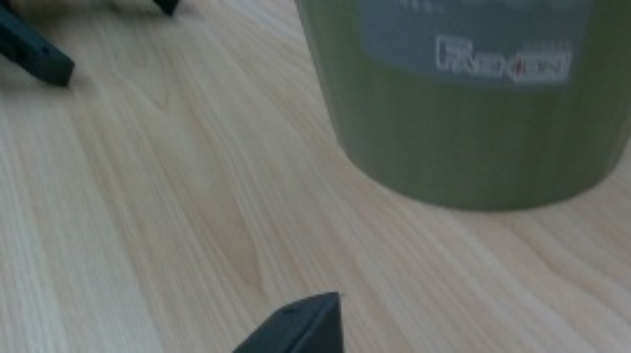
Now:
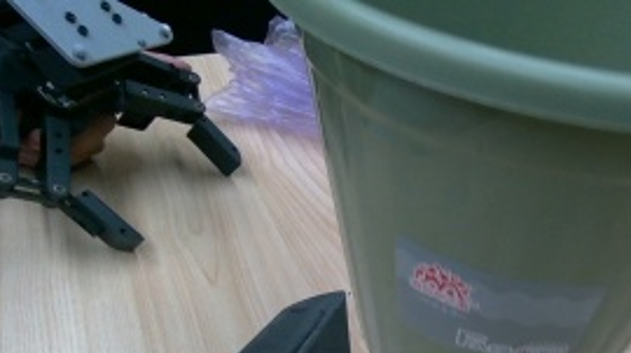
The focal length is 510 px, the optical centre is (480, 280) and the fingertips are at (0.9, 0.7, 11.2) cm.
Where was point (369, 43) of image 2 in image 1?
out of view
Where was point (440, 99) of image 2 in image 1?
out of view
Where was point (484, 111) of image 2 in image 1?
out of view
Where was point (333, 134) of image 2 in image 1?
out of view
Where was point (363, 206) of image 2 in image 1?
out of view
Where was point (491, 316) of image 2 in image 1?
[473, 1]
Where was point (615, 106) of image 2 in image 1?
out of view
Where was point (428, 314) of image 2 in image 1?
[399, 23]
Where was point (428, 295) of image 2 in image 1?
out of view
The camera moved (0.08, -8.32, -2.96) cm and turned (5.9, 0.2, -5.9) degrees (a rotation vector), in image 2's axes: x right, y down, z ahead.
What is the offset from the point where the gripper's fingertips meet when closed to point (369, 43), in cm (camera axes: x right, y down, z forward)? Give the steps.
Match in image 1: out of view, so can't triangulate
Estimated depth ≈ 11.8 cm
Right of the camera = (x - centre x) × depth / focal length = (369 - 480) × 11.8 / 510 = -2.6 cm
Down from the camera = (y - centre y) × depth / focal length = (43 - 280) × 11.8 / 510 = -5.5 cm
Offset = (right, down, depth) - fingertips = (-2.6, -5.5, 11.8) - (0.9, 0.7, 11.2) = (-3.5, -6.2, 0.6) cm
Between the fingers? no
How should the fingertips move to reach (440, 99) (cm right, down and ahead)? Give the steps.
Match in image 1: out of view, so can't triangulate
Estimated depth ≈ 13.0 cm
Right of the camera = (x - centre x) × depth / focal length = (440 - 480) × 13.0 / 510 = -1.0 cm
Down from the camera = (y - centre y) × depth / focal length = (99 - 280) × 13.0 / 510 = -4.6 cm
Offset = (right, down, depth) - fingertips = (-1.0, -4.6, 13.0) - (0.9, 0.7, 11.2) = (-1.9, -5.3, 1.8) cm
Between the fingers? no
